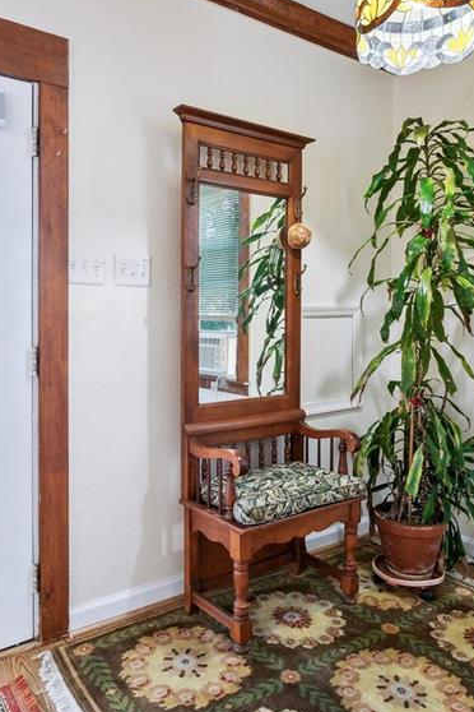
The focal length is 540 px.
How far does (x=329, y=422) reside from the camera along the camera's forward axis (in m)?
3.06

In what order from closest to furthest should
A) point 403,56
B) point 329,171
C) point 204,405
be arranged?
point 403,56 < point 204,405 < point 329,171

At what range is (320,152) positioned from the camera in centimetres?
289

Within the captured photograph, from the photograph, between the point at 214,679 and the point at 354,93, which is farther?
the point at 354,93

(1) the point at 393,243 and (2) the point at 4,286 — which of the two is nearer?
(2) the point at 4,286

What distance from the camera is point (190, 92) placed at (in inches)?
94.1

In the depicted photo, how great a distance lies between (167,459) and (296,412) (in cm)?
66

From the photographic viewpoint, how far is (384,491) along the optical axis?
3283 millimetres

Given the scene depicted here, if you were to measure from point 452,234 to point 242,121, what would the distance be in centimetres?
101

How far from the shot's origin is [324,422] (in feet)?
9.96

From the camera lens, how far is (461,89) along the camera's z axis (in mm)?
2889

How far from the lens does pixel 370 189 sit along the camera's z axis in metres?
2.55

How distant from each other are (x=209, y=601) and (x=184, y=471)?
536 mm

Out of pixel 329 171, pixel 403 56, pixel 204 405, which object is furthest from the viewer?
pixel 329 171

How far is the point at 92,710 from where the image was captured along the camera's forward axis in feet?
5.88

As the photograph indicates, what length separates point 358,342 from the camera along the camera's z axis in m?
3.15

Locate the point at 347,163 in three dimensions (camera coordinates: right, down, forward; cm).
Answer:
(62, -109, 301)

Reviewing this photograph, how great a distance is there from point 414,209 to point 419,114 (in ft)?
3.20

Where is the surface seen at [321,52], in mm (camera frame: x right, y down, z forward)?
(459, -1640, 2845)

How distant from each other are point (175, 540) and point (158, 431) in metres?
0.50

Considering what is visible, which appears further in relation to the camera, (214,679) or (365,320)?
(365,320)

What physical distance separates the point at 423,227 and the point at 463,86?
1150 millimetres

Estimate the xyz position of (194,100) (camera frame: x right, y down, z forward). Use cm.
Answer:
(-19, -116, 240)
